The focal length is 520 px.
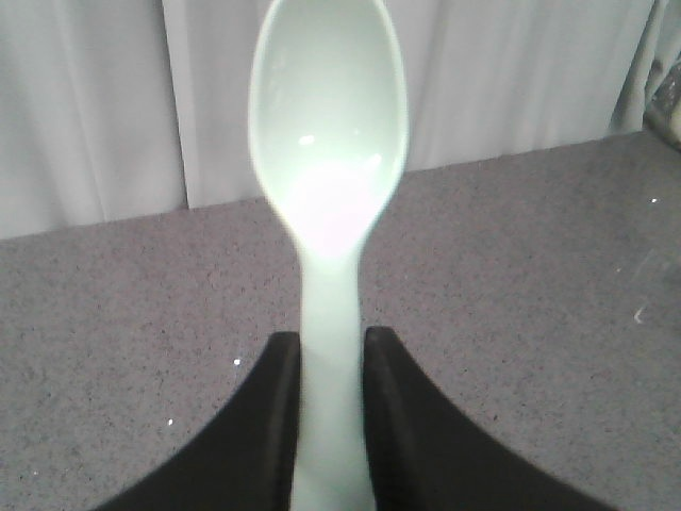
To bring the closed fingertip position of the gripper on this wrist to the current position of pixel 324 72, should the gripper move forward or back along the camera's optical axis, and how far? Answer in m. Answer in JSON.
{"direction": "forward", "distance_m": 0.031}

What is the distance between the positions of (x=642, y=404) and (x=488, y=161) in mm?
423

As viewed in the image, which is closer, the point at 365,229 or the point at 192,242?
the point at 365,229

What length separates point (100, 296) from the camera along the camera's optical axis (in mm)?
600

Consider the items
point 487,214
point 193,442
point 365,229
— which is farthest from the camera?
point 487,214

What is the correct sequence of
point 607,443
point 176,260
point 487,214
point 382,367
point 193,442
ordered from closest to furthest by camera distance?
point 193,442
point 382,367
point 607,443
point 176,260
point 487,214

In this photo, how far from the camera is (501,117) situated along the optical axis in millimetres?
812

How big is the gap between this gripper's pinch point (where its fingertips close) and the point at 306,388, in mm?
9

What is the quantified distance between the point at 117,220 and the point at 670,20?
0.880 metres

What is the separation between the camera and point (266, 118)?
0.141 m

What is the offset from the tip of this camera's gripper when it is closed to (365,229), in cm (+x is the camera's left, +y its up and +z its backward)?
(-0.9, 3.1, -0.5)

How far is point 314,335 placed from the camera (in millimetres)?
108

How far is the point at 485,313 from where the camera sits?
61.0cm

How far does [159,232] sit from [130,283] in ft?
0.290

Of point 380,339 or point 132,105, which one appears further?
point 132,105

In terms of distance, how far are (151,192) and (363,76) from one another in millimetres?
590

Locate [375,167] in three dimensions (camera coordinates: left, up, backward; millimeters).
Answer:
(-13, 18, -143)

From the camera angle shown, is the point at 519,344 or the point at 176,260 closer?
the point at 519,344

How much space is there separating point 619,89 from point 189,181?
68.2cm

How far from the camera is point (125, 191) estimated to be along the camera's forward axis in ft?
2.220

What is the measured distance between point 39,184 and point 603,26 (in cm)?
78.8

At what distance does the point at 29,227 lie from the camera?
0.666 metres

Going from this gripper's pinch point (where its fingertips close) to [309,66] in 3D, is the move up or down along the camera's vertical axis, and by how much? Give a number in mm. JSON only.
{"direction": "up", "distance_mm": 78}

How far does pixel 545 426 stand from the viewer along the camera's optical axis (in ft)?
1.674

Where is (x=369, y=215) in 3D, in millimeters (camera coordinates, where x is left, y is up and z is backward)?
(-10, 4, -129)

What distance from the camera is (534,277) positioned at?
657 mm

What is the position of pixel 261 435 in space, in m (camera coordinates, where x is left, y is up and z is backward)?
(0.010, -0.029, -0.076)
